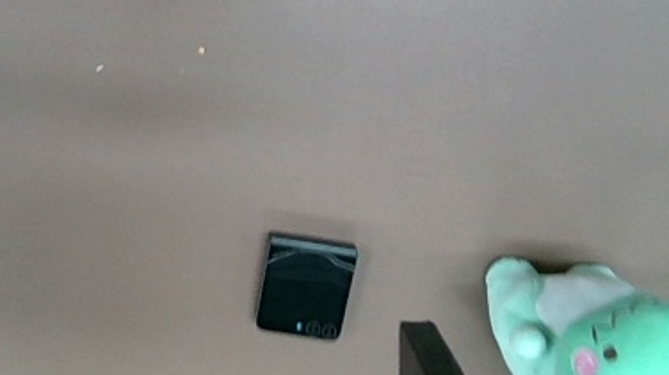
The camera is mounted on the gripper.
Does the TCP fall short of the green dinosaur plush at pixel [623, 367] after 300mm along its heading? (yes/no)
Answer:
No
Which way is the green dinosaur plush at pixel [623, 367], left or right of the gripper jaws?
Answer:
Right for the green dinosaur plush at pixel [623, 367].
